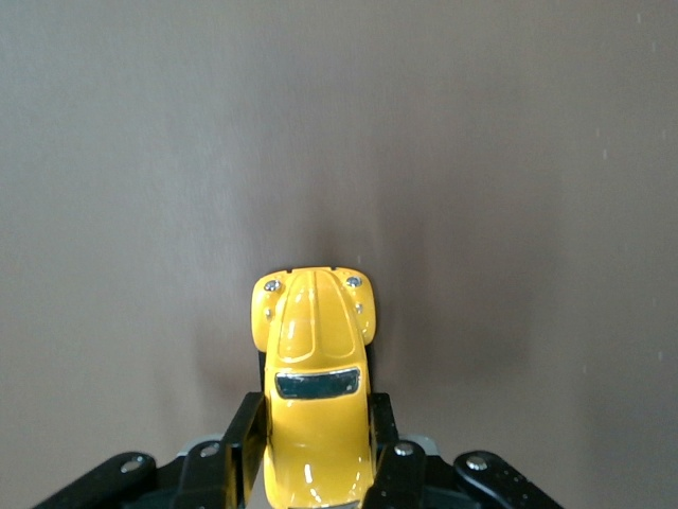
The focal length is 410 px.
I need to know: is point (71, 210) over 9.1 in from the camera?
no
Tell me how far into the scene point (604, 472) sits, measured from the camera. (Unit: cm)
approximately 18.4 cm
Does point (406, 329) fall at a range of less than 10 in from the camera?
yes
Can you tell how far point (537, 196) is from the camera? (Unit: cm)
approximately 17.1 cm
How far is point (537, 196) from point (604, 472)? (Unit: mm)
approximately 129 mm
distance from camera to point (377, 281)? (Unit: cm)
approximately 16.9 cm
